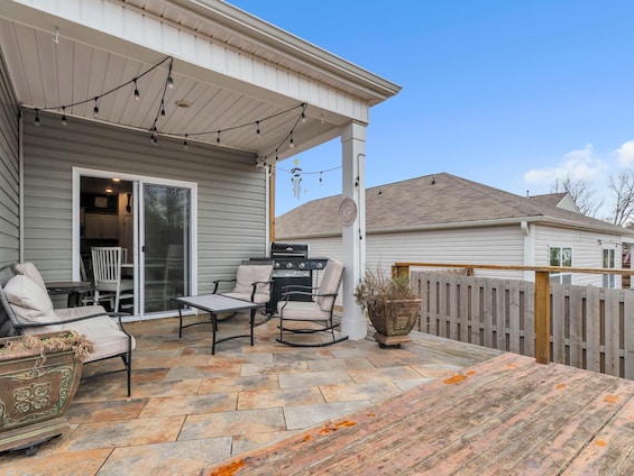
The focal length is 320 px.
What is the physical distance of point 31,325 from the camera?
2073 millimetres

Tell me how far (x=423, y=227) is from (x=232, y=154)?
19.2ft

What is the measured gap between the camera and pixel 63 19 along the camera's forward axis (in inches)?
85.3

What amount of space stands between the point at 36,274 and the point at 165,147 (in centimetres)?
266

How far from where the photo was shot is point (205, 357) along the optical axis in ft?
10.3

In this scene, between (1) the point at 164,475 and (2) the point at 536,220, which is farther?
(2) the point at 536,220

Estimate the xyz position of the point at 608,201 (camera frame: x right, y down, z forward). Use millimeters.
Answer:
(18440, -2312, 21426)

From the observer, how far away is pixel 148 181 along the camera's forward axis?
187 inches

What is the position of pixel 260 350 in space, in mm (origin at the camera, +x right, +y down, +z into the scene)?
(-594, 1185, 3387)

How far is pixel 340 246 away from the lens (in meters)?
11.5

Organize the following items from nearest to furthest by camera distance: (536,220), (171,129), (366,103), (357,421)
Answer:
(357,421) → (366,103) → (171,129) → (536,220)

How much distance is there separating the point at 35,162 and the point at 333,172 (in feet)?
13.3

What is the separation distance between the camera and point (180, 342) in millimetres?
3629

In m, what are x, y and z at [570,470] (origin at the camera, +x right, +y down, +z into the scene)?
(1.13, 1.04, 1.50)

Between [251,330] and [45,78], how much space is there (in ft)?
11.0

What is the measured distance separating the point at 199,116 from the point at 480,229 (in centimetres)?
713

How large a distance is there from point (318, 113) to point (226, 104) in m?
1.17

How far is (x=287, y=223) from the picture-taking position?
1499 cm

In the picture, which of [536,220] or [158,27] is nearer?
[158,27]

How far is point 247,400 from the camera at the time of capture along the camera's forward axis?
2.27 m

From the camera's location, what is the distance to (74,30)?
7.46 feet

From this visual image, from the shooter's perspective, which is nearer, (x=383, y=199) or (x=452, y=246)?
(x=452, y=246)

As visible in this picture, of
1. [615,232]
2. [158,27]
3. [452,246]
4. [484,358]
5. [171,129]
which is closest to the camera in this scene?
[158,27]
